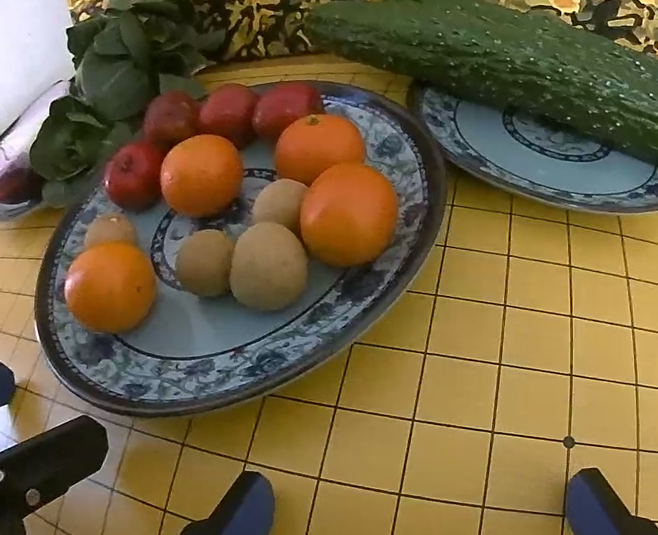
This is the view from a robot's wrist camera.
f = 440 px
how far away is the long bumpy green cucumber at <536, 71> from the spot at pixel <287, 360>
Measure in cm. 14.8 cm
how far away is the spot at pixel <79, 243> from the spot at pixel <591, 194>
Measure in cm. 22.7 cm
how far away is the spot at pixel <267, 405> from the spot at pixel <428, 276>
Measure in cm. 7.0 cm
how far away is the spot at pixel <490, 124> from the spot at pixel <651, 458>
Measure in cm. 16.4 cm
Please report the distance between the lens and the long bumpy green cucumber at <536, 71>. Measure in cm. 15.6 cm
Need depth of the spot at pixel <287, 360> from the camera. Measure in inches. 4.9 in
